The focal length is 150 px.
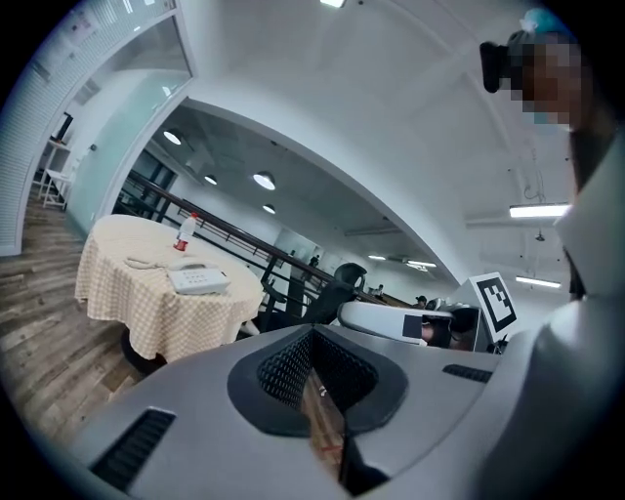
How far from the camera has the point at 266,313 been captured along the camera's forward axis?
0.942m

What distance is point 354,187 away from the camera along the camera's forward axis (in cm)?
177.8

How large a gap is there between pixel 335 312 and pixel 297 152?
1.780m

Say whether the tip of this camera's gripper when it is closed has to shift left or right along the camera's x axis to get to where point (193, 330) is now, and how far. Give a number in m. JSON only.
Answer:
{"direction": "left", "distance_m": 0.415}

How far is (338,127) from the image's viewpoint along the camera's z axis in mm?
1551

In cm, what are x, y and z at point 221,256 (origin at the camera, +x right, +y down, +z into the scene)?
(-69.6, 3.5, 103.3)

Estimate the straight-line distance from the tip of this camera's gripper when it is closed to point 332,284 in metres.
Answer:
0.730

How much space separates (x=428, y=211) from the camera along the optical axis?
203.6cm

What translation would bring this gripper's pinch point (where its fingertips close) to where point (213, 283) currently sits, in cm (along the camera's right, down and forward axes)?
(-35.8, 6.0, 35.3)

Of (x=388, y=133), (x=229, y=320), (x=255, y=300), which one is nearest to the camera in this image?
(x=229, y=320)

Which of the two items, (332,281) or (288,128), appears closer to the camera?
(332,281)

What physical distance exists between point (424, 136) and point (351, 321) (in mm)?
3101

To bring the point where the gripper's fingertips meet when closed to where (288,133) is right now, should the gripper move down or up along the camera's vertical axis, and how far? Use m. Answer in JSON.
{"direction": "up", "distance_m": 1.405}

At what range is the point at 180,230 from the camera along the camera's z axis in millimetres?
560

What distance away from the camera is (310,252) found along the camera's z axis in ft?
25.036

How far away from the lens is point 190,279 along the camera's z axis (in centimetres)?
41.3

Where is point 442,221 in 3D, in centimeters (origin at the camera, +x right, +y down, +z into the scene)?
(242.4, -56.7, 216.9)

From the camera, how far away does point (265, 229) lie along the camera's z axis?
6.794m

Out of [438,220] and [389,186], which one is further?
[438,220]

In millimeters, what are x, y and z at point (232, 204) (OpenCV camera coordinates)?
(-3644, -2192, 6193)

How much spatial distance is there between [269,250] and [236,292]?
880 millimetres

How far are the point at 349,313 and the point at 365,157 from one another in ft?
6.949

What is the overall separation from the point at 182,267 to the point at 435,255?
3225 mm

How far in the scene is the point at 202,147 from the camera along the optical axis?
338.0 cm

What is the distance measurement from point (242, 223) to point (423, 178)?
675.6cm

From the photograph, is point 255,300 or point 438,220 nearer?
point 255,300

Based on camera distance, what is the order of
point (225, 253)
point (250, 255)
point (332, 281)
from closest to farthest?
point (332, 281) → point (225, 253) → point (250, 255)
